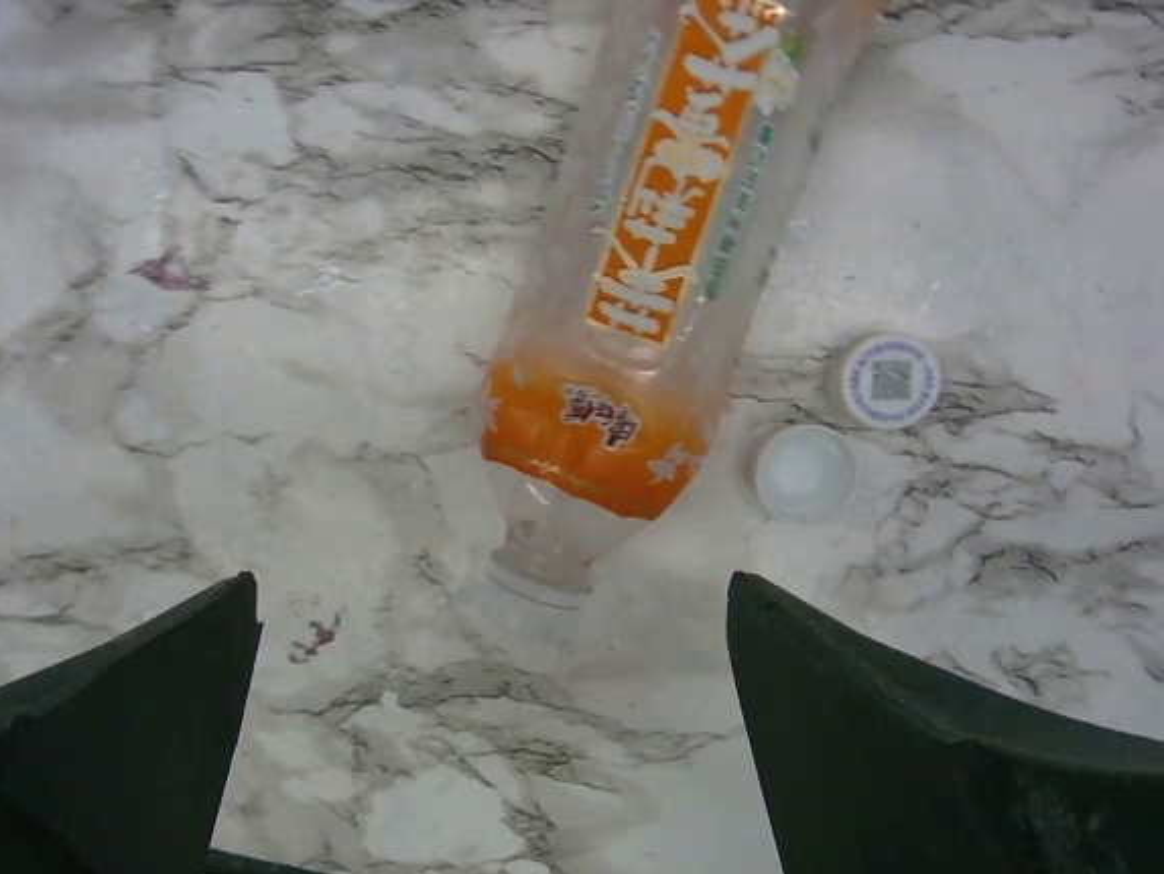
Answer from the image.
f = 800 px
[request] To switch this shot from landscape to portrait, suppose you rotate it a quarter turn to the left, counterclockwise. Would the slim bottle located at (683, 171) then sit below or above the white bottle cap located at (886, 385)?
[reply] below
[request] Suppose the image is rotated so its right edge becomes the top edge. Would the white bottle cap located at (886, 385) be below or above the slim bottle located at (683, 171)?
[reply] above
